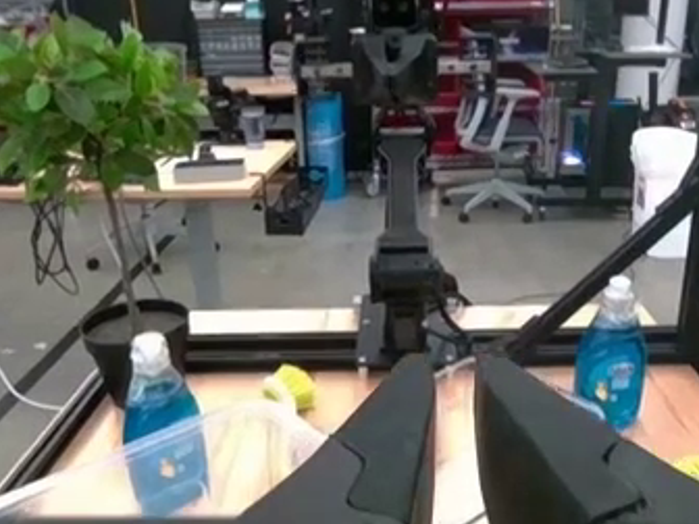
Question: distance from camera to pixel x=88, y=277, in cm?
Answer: about 349.5 centimetres

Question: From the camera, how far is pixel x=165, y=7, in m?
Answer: about 4.677 metres

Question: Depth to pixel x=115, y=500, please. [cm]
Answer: about 46.6 centimetres

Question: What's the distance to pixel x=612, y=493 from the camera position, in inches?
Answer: about 2.4 inches

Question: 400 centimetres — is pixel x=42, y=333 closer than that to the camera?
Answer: yes

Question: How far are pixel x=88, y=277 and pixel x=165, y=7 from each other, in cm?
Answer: about 216.1 centimetres

